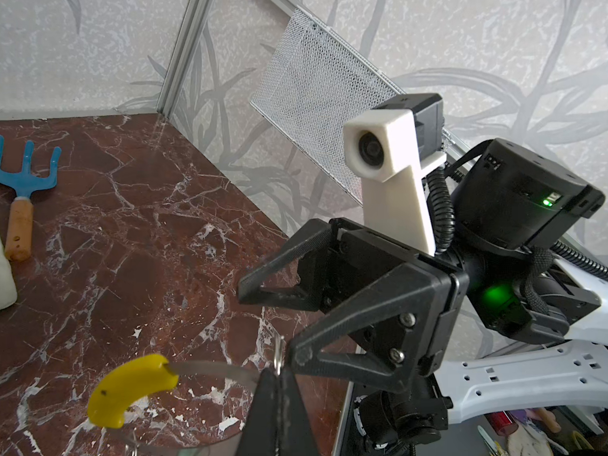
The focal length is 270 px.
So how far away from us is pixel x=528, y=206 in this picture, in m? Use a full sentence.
The distance from the camera to pixel x=528, y=206 is 0.185 meters.

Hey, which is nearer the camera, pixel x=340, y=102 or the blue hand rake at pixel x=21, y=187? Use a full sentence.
Of pixel x=340, y=102 and the blue hand rake at pixel x=21, y=187, nearest the camera position is the blue hand rake at pixel x=21, y=187.

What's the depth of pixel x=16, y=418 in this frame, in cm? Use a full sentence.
Measured from the camera, pixel x=16, y=418 is 22.5 centimeters away.

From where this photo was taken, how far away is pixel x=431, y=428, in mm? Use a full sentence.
The camera sees pixel x=431, y=428 at a depth of 375 millimeters.

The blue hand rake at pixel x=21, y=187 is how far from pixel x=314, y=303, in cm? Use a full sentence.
From pixel x=314, y=303 to the blue hand rake at pixel x=21, y=187 it is 43.3 centimeters.

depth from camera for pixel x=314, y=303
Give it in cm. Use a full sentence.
In camera coordinates, pixel x=314, y=303 has a depth of 20.9 centimeters.

